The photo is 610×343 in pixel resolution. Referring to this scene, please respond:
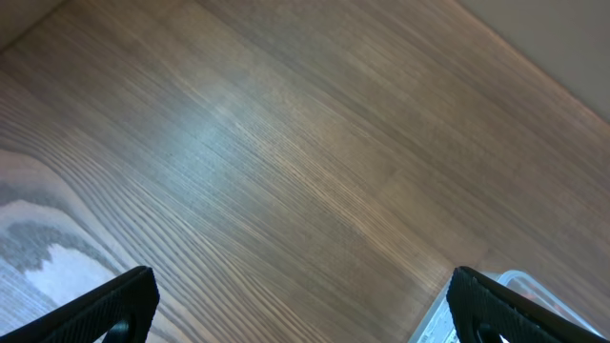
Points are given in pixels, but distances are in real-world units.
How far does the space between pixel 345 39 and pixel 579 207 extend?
411 millimetres

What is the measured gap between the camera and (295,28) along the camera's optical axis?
16.94 inches

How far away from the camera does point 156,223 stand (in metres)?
0.359

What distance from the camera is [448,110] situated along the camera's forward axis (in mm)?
438

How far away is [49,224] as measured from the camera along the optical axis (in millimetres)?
344

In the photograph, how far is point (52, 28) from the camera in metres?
0.384

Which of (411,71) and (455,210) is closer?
(455,210)

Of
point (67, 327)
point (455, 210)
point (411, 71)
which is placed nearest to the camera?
point (67, 327)

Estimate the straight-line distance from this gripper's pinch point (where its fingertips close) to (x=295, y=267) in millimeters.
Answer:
287

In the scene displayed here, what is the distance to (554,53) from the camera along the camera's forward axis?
0.449m

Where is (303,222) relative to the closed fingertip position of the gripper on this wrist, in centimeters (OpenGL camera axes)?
(-0.2, -2.8, -28.6)

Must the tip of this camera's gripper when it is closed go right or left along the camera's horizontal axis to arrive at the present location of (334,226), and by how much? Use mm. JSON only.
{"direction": "right", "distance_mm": 35}

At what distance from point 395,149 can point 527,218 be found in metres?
0.210

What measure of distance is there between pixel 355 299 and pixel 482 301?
12.55 inches

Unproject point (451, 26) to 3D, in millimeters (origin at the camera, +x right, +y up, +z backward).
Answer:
(220, 222, -466)

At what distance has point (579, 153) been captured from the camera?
1.492ft

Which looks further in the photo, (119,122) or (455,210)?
(455,210)

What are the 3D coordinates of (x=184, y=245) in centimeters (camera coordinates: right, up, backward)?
(-14.2, -8.5, -35.8)

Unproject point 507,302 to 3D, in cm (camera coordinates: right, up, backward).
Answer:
(4.6, -3.0, -7.0)

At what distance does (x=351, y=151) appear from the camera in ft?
1.337

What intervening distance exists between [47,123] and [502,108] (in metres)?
0.604

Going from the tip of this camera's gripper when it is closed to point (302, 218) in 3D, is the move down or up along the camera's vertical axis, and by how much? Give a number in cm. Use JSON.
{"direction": "down", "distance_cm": 2.4}

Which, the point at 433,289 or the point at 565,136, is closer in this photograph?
the point at 433,289

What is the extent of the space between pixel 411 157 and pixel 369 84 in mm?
116

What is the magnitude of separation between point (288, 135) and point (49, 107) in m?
0.288

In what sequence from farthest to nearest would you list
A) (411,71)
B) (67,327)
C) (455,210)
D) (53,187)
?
1. (411,71)
2. (455,210)
3. (53,187)
4. (67,327)

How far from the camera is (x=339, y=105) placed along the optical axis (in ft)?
1.370
